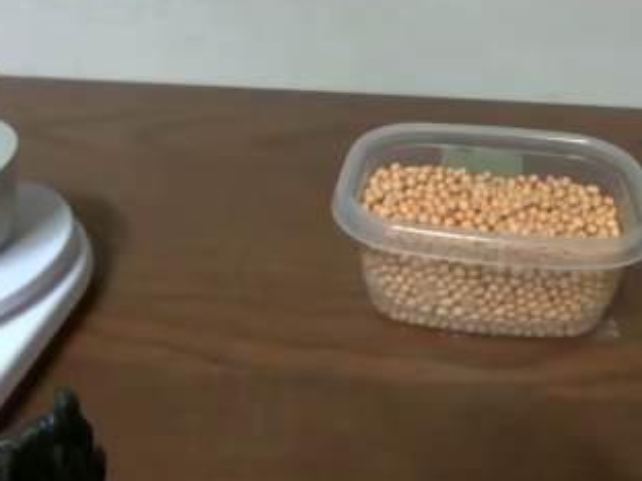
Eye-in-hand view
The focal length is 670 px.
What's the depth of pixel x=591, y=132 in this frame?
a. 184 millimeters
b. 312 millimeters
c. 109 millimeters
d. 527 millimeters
d
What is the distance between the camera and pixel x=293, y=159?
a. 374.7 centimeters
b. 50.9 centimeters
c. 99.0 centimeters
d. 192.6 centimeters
b
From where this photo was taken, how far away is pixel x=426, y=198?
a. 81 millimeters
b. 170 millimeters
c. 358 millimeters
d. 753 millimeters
c
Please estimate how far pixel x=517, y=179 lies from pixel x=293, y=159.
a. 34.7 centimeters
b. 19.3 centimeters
b
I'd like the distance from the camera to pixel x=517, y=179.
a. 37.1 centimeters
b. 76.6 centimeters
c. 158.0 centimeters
a
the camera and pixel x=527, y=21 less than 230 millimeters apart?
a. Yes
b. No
b
